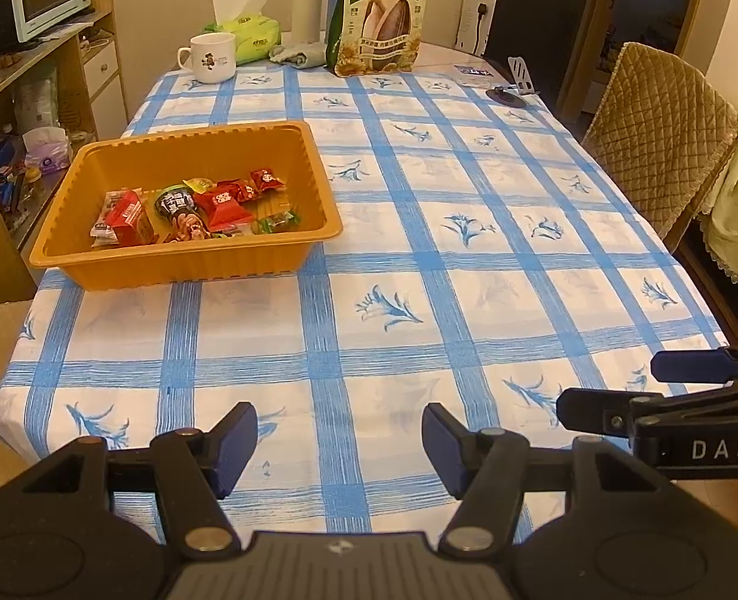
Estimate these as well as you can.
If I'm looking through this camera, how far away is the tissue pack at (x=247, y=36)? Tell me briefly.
Maybe 74.8 centimeters.
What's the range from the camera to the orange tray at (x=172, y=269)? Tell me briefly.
Roughly 35.7 centimeters from the viewpoint.
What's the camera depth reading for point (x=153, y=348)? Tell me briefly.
Looks like 33.0 centimeters.
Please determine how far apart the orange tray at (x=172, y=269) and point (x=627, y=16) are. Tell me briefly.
About 428.0 centimeters apart.
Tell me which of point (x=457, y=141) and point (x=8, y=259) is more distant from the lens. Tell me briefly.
Point (x=8, y=259) is deeper.
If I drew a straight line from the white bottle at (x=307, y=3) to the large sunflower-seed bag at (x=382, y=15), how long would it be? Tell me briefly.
Around 24.5 centimeters, point to point.
